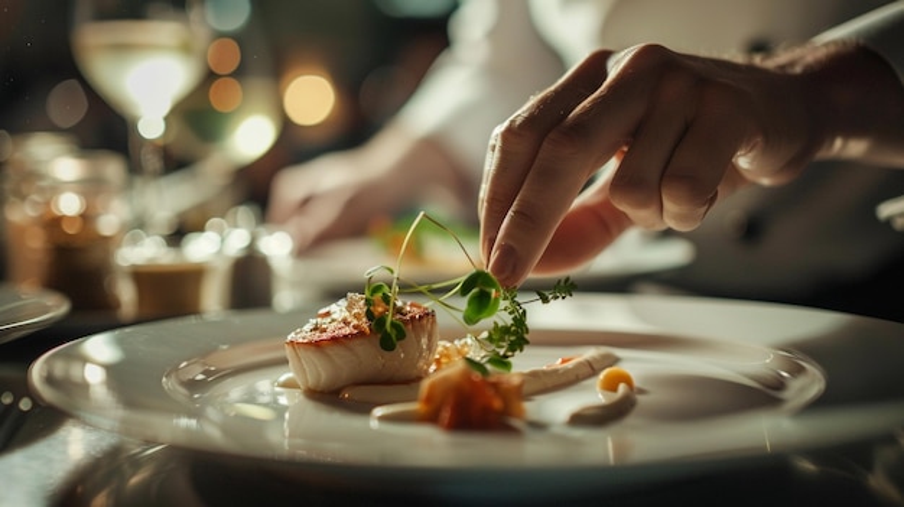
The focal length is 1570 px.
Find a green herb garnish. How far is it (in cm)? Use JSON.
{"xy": [468, 315], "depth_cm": 52.7}
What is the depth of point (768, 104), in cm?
56.4
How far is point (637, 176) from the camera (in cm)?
52.4
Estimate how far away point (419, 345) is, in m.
0.547
